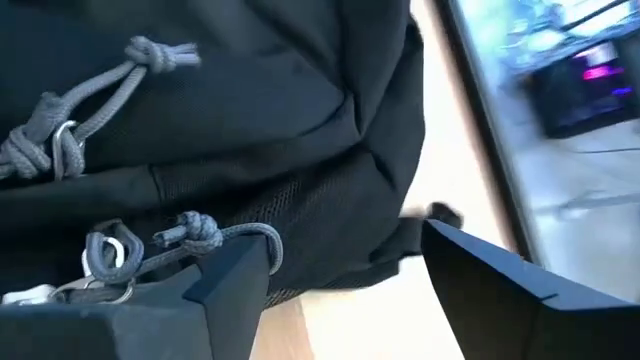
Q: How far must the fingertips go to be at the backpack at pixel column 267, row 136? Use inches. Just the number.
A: 3.0
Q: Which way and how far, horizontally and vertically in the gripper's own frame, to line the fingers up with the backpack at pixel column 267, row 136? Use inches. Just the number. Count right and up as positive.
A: -1.5, 0.8
